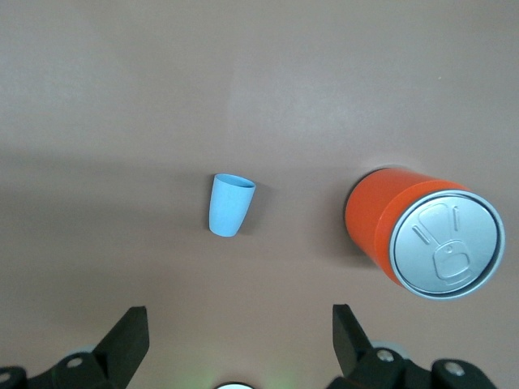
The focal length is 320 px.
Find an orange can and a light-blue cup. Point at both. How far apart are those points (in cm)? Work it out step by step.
Orange can: at (433, 234), depth ≈ 44.6 cm
Light-blue cup: at (233, 190), depth ≈ 56.1 cm
Gap in the image plane ≈ 30.3 cm
Depth gap = 56.1 - 44.6 = 11.5 cm
Distance = √(gap in the image plane² + depth gap²) = √(30.3² + 11.5²) = 32.4 cm
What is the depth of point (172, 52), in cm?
57.7
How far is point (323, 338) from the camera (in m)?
0.70
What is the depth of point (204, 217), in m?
0.64
